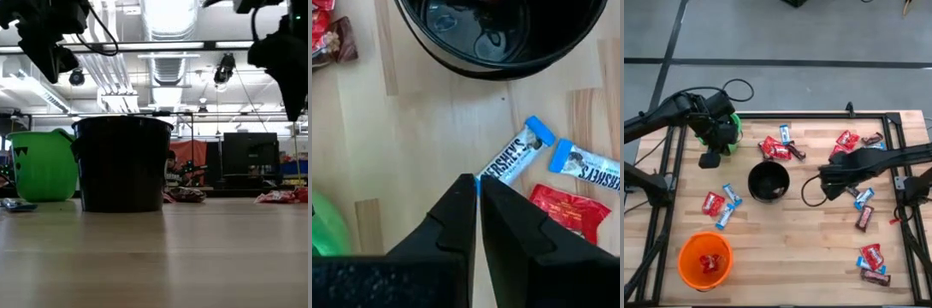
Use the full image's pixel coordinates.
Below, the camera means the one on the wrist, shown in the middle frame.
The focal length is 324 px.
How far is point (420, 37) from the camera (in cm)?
21.5
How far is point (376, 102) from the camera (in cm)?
31.0
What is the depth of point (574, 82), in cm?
32.9
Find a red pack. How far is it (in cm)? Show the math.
Location: (572, 213)
Endpoints: (530, 193), (599, 224)
Size in the image = √((599 − 530)² + (224 − 193)²) = 76 px
Actual size ≈ 7.7 cm
Depth = focal length × actual size / size in the image = 324 × 7.7 / 76 = 32.8 cm
